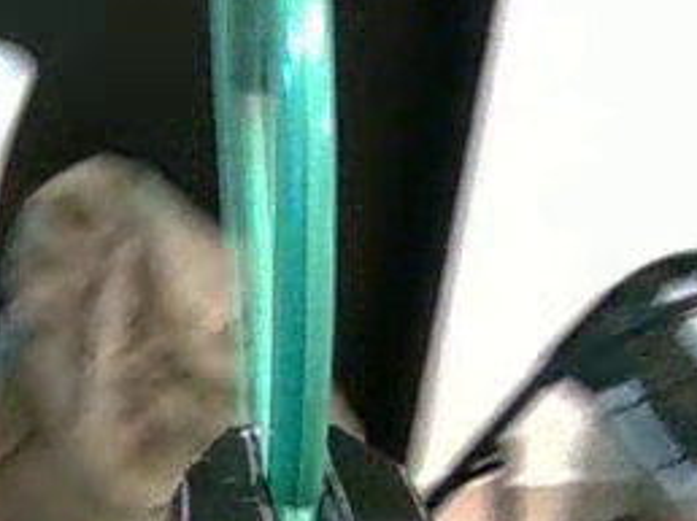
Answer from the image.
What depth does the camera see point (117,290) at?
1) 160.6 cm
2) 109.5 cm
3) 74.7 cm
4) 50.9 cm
2
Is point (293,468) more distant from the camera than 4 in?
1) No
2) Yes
1
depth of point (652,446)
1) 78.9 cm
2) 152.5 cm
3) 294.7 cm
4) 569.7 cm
1
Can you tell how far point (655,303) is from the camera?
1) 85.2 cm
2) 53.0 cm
1
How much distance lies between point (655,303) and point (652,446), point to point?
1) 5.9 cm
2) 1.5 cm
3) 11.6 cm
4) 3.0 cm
3
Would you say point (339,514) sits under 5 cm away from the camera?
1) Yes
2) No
2
